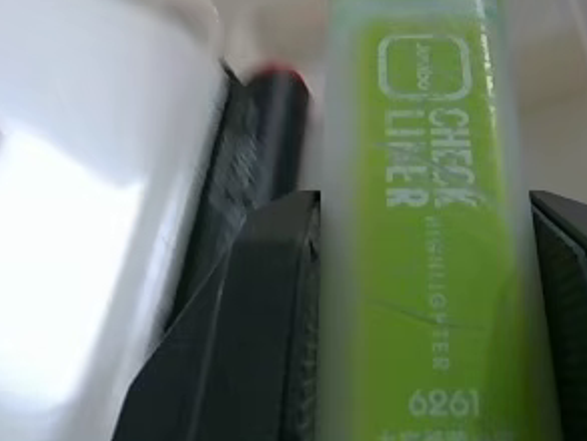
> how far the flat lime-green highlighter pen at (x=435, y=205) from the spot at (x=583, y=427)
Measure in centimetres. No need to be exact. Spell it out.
Three centimetres
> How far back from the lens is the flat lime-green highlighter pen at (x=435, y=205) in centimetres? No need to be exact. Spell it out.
Nine centimetres
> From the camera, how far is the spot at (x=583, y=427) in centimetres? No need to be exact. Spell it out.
Seven centimetres
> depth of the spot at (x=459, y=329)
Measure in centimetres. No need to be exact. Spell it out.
Eight centimetres
